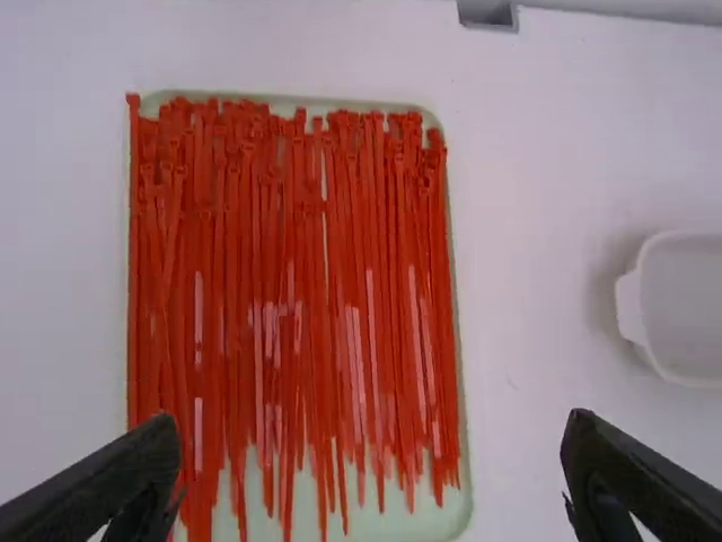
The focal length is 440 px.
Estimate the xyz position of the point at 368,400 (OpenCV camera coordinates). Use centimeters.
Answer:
(-0.2, 10.2, 35.8)

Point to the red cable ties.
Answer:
(282,304)

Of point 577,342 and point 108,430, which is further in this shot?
point 577,342

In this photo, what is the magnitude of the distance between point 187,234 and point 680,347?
473 mm

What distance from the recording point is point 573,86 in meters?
0.46

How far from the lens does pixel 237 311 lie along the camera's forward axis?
346 millimetres

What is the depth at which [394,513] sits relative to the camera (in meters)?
0.35

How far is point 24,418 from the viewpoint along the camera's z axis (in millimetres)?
306

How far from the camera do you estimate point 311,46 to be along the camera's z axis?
396 millimetres

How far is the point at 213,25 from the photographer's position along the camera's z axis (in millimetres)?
378

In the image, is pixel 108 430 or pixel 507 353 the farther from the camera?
pixel 507 353

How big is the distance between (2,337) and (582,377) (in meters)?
0.47

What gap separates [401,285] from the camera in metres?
0.38

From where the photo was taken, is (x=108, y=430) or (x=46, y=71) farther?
(x=46, y=71)

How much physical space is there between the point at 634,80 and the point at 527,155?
16.9 cm

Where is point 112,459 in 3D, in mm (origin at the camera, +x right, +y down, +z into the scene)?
(-42, 30, 71)

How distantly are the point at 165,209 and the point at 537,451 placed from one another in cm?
37.5

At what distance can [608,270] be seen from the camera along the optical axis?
43.2 centimetres
